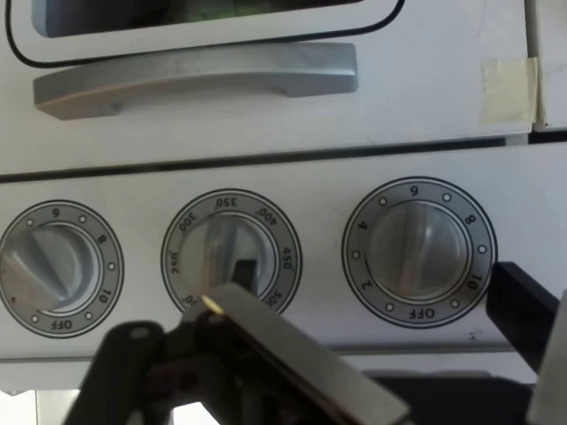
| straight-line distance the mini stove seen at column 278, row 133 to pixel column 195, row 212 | 0.05 m. |
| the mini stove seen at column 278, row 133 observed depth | 0.17 m. |
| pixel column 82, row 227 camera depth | 0.18 m. |
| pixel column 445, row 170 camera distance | 0.16 m. |
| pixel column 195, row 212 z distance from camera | 0.17 m. |
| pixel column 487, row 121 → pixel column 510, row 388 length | 0.10 m. |
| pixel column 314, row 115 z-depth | 0.17 m. |
